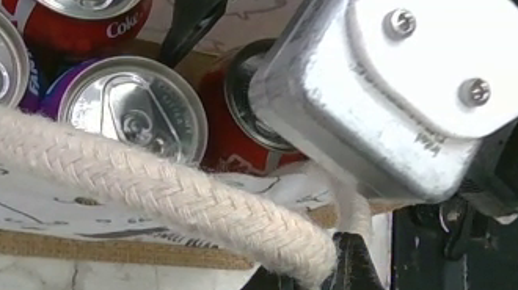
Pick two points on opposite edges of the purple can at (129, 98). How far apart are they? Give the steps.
True size ≈ 5.6 cm
Edges: (59, 75), (207, 125)
Size in the image = sqrt((207 - 59)^2 + (125 - 75)^2) = 156 px
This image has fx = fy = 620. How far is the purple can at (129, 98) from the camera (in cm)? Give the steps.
Distance from the camera = focal length * true size / size in the image = 620 * 5.6 / 156 = 22.3 cm
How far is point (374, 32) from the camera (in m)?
0.110
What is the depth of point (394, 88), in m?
0.110
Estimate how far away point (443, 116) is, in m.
0.112
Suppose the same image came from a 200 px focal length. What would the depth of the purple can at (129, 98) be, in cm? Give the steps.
Distance from the camera = focal length * true size / size in the image = 200 * 5.6 / 156 = 7.2 cm
